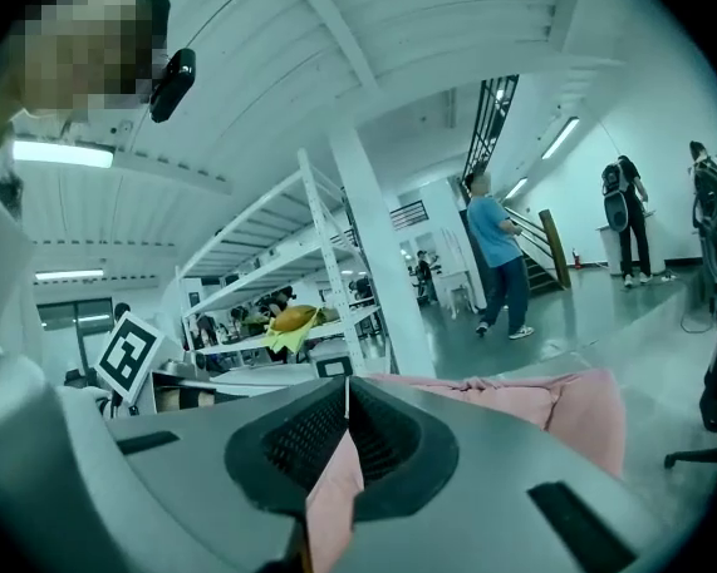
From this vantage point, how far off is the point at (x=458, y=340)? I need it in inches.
83.6 inches

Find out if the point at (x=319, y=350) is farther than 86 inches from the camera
no

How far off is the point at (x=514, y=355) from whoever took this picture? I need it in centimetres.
136.1 centimetres

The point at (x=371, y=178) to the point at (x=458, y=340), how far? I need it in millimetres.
2016 millimetres

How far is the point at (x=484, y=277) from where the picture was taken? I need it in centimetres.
279.0 centimetres

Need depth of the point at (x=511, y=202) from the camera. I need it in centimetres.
377.5 centimetres

